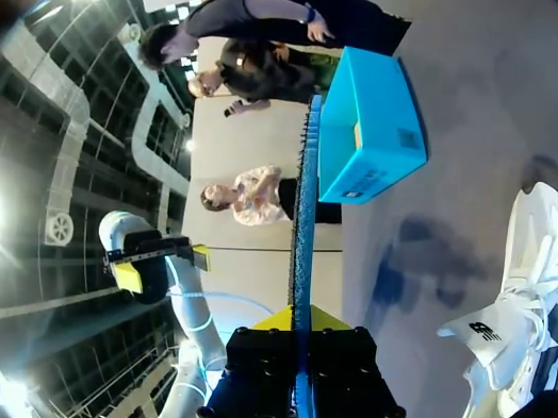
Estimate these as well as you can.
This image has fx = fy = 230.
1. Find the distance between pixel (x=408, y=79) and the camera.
The camera is 0.385 meters from pixel (x=408, y=79).
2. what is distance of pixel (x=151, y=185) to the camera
Maybe 4.990 meters.
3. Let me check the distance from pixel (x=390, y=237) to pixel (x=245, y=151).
Straight line: 1.675 meters.
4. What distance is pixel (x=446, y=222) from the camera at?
About 0.294 meters.
